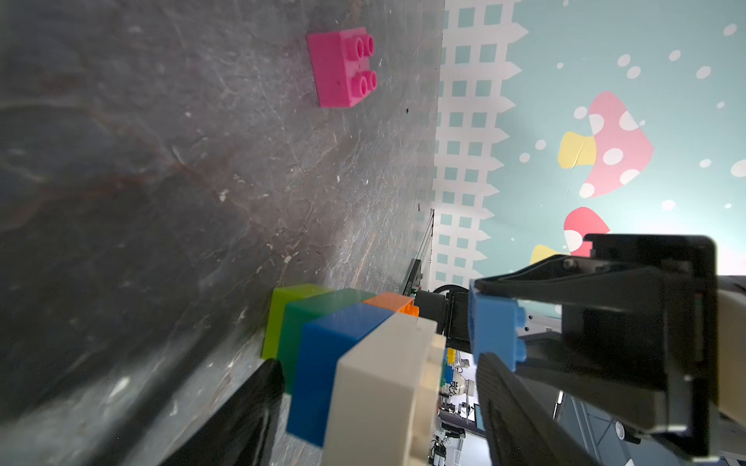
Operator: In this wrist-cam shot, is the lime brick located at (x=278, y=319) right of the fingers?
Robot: nope
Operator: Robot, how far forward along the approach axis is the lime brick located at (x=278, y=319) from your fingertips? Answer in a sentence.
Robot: In the gripper's forward direction, the gap from the tips to the lime brick located at (x=278, y=319) measures 2.9 centimeters.
